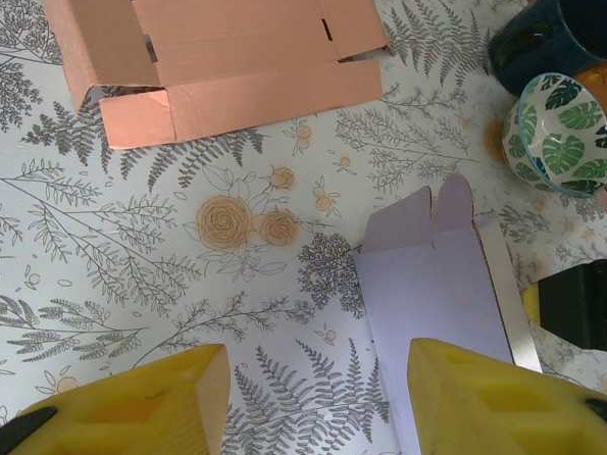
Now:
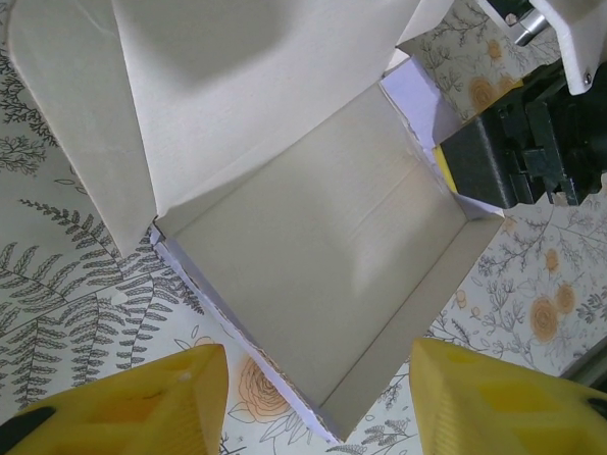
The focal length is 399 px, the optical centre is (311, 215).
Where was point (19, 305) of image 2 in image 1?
[279, 405]
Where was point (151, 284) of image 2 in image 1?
[347, 412]
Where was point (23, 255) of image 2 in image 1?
[289, 374]
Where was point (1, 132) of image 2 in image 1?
[297, 296]
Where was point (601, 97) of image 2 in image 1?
out of view
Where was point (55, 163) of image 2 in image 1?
[317, 320]
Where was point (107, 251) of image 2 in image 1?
[330, 383]
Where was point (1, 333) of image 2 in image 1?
[267, 420]
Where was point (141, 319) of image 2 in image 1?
[336, 435]
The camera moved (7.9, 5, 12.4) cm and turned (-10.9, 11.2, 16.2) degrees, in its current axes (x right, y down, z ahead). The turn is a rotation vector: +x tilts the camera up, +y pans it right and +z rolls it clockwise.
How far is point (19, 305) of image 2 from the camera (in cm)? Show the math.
Match in image 1: (279, 405)
Lens distortion: small
Corrected for the turn = (279, 405) rotated by (10.9, -11.2, -16.2) degrees = (246, 334)
Shift in x = 246 − 19 = 227 px
Pixels from centre = 246 − 311 = -65 px
Depth = (focal length × move right − pixels from centre × move ahead) / shift = (399 × 7.9 − (-65) × 12.4) / 227 = (3152.1 − (-806)) / 227 = 3958.1 / 227 = 17.4 cm
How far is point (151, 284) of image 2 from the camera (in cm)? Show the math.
Match in image 1: (347, 412)
Lens distortion: small
Corrected for the turn = (347, 412) rotated by (10.9, -11.2, -16.2) degrees = (309, 318)
Shift in x = 309 − 151 = 158 px
Pixels from centre = 309 − 311 = -2 px
Depth = (focal length × move right − pixels from centre × move ahead) / shift = (399 × 7.9 − (-2) × 12.4) / 158 = (3152.1 − (-24.8)) / 158 = 3176.9 / 158 = 20.1 cm
